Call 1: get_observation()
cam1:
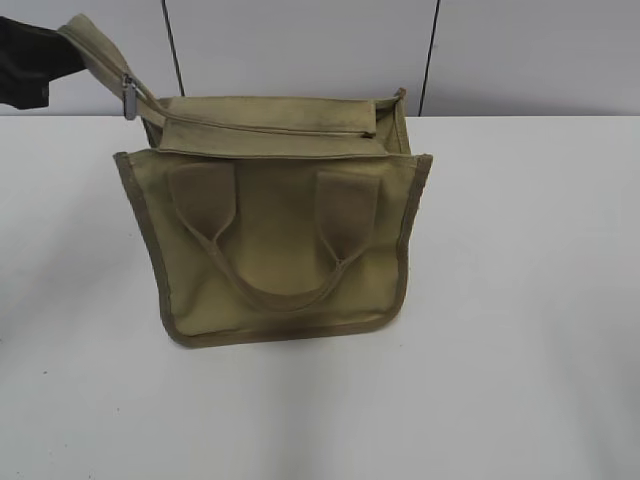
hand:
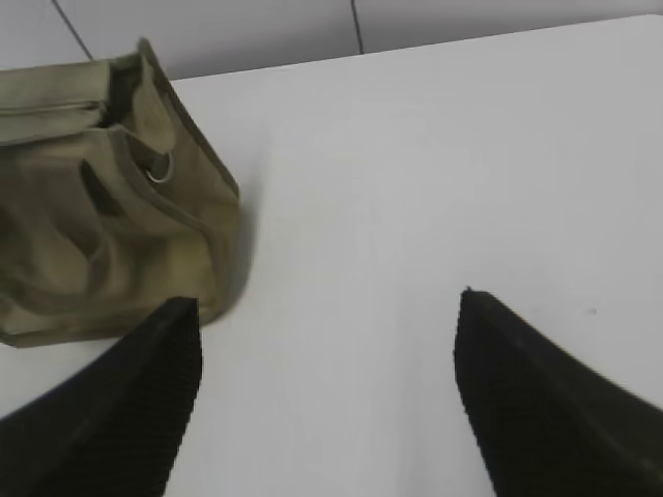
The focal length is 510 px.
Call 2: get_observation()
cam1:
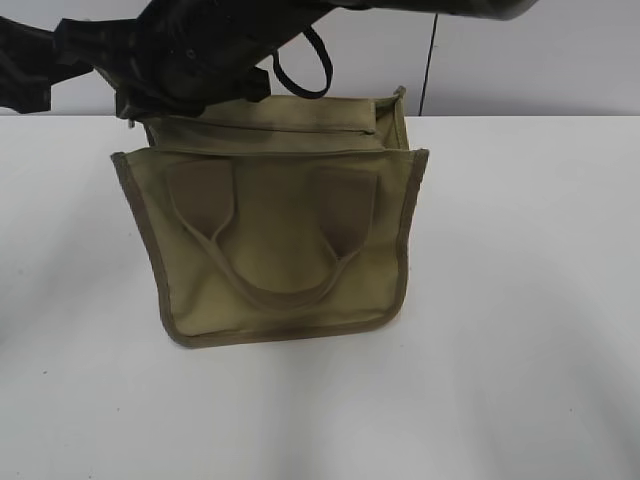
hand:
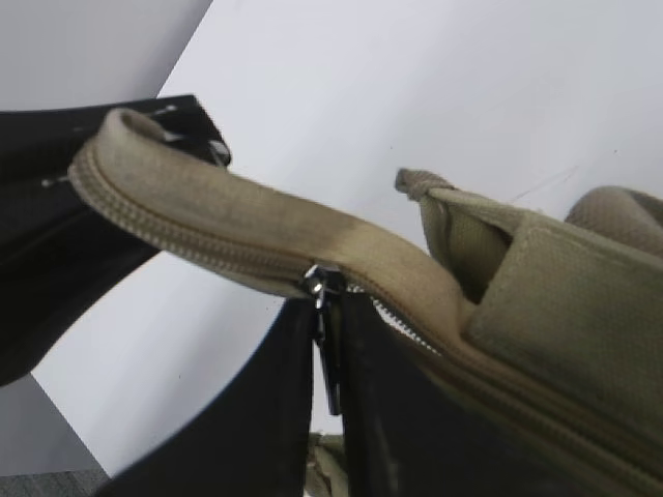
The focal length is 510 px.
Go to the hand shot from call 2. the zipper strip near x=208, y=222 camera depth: 105 mm
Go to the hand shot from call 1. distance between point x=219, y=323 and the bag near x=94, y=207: 154 mm
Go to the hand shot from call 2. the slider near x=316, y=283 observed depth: 113 mm
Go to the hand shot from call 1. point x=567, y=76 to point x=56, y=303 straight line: 532 mm
